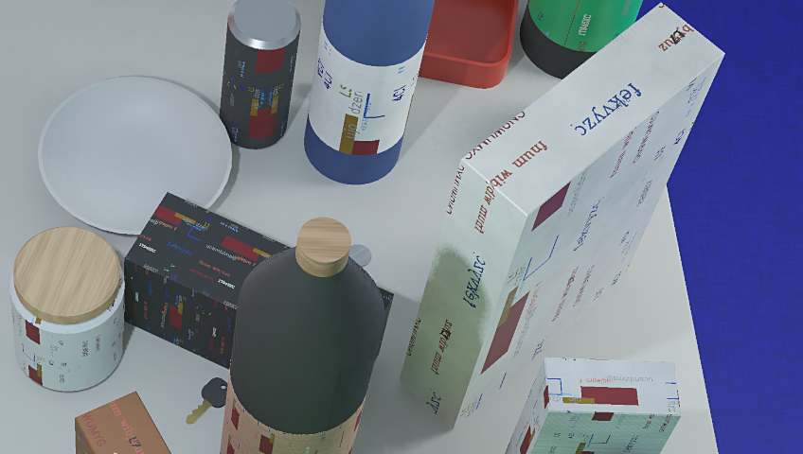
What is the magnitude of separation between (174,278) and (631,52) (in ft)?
1.138

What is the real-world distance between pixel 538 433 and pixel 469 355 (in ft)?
0.263

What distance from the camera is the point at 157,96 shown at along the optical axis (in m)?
1.435

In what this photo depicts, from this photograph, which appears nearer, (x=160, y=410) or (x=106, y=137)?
(x=160, y=410)

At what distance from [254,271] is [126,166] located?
0.341m

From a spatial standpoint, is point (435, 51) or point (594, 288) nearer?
point (594, 288)

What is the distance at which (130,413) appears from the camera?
1.100m

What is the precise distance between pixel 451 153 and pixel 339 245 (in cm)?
44.2

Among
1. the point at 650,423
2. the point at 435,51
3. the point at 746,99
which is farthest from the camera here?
the point at 746,99

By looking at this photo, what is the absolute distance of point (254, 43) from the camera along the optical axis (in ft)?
4.378

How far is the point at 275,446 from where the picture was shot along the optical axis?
116.3 cm

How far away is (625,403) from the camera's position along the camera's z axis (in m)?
1.185

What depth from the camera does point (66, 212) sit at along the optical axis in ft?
4.565

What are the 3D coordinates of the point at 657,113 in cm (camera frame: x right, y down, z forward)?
(16.0, -7.1, 116.4)

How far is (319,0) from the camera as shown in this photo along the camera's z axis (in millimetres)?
1535

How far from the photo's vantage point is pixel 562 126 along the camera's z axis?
3.738ft

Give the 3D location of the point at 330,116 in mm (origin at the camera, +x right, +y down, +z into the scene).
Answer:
(-53, -82, 1380)
